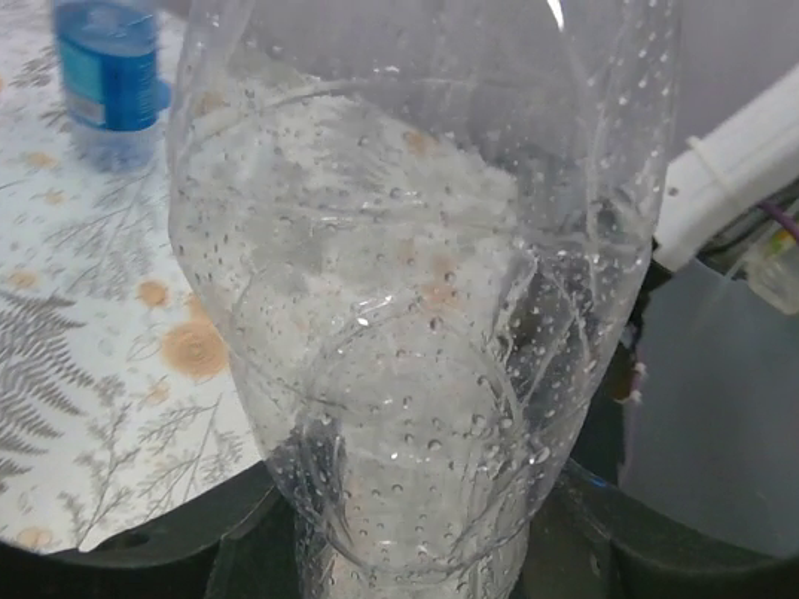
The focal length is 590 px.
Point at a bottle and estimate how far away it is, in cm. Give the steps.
Pixel: (106, 40)
Edges: (63, 87), (156, 81)
Size in the image = sqrt((156 - 63)^2 + (87 - 81)^2) = 93 px
True size: about 6.2 cm
Distance = focal length * true size / size in the image = 590 * 6.2 / 93 = 39.3 cm
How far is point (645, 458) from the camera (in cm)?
53.1
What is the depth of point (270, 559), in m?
0.09
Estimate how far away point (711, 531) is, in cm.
51.6
